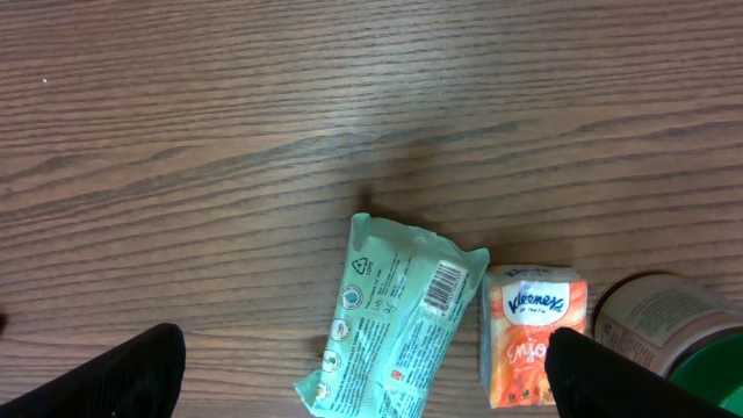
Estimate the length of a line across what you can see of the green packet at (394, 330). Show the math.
Real span ≈ 6.7 cm
Edges: (335, 310), (446, 348)
Span in the image = √((446 − 335)² + (348 − 310)²) = 117 px
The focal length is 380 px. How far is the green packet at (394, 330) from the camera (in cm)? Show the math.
Depth = focal length × real span ÷ span in the image = 380 × 6.7 ÷ 117 = 21.8 cm
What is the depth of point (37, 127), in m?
0.224
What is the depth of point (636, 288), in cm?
20.5
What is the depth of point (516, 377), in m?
0.203
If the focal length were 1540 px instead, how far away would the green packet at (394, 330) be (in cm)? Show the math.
Depth = focal length × real span ÷ span in the image = 1540 × 6.7 ÷ 117 = 88.2 cm
